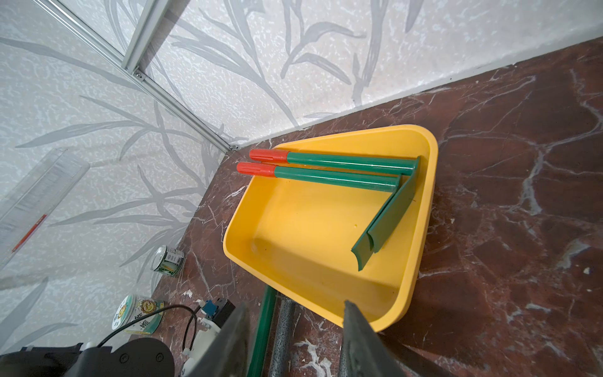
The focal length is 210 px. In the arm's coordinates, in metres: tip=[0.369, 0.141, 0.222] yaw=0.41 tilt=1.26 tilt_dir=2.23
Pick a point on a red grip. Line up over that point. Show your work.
Red grip: at (260, 155)
Spot straight below the gripper: (418, 354)
Error right in the image ≈ -0.183 m
Error up in the image ≈ 0.332 m
Image right, in the arm's axes = (cos(yaw), sin(yaw)) = (cos(0.41), sin(0.41)) = (0.917, 0.399)
Image up, in the arm's axes = (-sin(yaw), cos(yaw)) = (-0.399, 0.917)
Move = error right × image right + error up × image up = -0.183 × (0.917, 0.399) + 0.332 × (-0.399, 0.917) = (-0.300, 0.231) m
Target = tip + move = (0.369, 0.141) + (-0.300, 0.231) = (0.069, 0.372) m
Length of the move = √((-0.300)² + 0.231²) = 0.379 m
Lined up before moving (within 0.02 m)? 0.379 ≥ 0.02, so no
